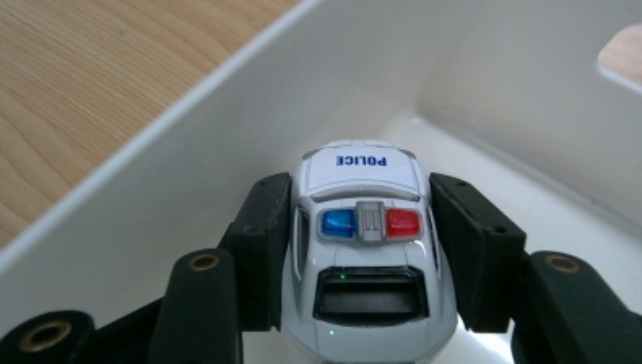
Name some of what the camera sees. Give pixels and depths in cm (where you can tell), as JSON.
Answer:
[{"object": "white toy police car", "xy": [363, 255]}, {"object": "white bin", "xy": [187, 182], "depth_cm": 8.6}]

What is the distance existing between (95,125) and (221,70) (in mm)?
147

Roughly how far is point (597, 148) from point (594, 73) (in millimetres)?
34

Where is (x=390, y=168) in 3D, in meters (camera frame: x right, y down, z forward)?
(0.017, -0.003, 0.083)

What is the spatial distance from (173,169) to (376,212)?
4.6cm

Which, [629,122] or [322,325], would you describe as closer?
[322,325]

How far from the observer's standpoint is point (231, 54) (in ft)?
0.675

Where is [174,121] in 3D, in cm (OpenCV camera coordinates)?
(-3.0, -1.3, 7.4)

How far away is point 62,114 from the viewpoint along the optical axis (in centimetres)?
19.2

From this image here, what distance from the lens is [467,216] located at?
0.245ft

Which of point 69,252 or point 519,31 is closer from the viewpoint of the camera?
point 69,252

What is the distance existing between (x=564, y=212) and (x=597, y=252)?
0.068 feet

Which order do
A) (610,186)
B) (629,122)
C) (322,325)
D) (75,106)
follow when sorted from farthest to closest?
(75,106) > (610,186) > (629,122) > (322,325)

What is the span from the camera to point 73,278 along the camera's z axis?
0.243 ft

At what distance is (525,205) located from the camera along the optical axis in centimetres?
15.8

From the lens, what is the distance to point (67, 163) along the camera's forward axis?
18.0 centimetres

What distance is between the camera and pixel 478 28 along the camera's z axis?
5.31 inches

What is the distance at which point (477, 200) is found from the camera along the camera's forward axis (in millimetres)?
81
